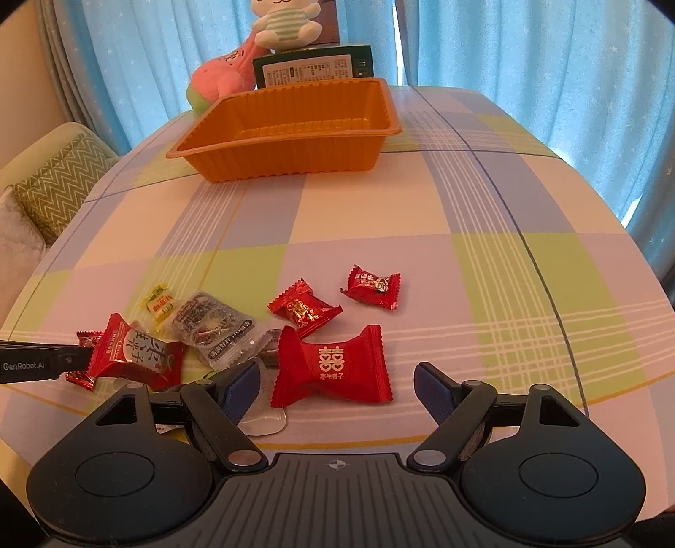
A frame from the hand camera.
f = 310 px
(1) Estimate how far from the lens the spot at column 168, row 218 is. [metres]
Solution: 0.332 metres
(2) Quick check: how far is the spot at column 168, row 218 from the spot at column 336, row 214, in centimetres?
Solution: 20.3 centimetres
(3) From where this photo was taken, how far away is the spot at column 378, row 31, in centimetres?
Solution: 55.5 centimetres
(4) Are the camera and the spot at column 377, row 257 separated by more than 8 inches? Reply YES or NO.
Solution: YES
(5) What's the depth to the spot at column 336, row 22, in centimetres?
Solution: 45.6 centimetres
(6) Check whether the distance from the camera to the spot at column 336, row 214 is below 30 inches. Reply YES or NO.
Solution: YES
